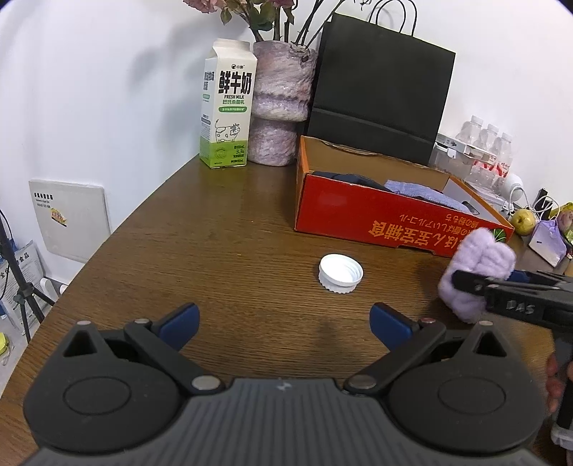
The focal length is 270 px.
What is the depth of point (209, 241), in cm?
26.7
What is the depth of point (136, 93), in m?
0.513
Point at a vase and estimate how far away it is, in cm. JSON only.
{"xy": [277, 107], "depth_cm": 42.4}
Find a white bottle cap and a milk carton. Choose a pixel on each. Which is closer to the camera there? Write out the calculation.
White bottle cap: pixel (340, 274), depth: about 23.1 cm
Milk carton: pixel (227, 104), depth: about 39.2 cm
Compare the depths: 23.1 < 39.2
Closer: white bottle cap
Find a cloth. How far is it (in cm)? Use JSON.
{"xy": [476, 253], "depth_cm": 20.6}
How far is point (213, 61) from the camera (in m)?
0.353
